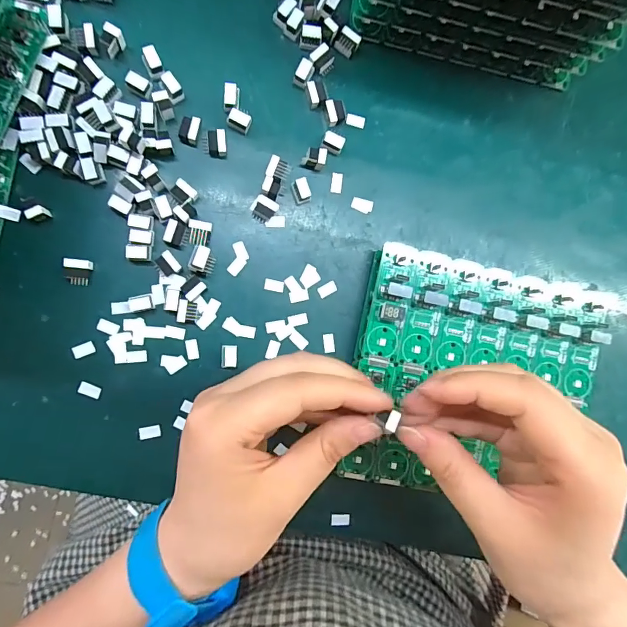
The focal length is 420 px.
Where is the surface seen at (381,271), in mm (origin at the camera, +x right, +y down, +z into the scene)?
(40, -25, 251)

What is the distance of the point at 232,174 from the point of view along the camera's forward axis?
0.828 feet

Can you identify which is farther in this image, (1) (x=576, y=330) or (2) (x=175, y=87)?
(1) (x=576, y=330)

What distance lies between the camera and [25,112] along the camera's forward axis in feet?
0.720

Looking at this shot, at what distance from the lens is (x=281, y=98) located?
25.4 cm

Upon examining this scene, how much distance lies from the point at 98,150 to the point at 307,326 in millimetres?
152

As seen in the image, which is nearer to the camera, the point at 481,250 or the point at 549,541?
the point at 549,541

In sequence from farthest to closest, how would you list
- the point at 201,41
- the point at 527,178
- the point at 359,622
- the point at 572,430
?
the point at 527,178 > the point at 201,41 > the point at 359,622 > the point at 572,430

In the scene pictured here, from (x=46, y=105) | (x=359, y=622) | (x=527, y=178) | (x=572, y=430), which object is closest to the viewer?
(x=572, y=430)

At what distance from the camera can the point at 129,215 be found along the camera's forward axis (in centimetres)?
23.0

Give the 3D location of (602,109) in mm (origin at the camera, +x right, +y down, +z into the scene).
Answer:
(198, -140, 296)

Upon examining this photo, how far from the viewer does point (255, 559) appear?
0.606 feet

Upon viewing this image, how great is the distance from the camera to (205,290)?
248mm

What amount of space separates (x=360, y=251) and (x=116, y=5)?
7.86 inches

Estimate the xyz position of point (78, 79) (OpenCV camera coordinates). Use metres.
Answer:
(-0.128, -0.127, 0.226)

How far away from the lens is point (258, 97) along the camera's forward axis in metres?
0.252

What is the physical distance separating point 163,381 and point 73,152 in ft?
0.442

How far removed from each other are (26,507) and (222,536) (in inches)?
37.95

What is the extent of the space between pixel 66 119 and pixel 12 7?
6.4 cm

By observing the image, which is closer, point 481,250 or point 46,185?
point 46,185

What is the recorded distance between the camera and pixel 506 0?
0.234 m

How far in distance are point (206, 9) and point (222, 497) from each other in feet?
0.879

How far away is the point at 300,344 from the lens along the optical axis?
0.258 meters
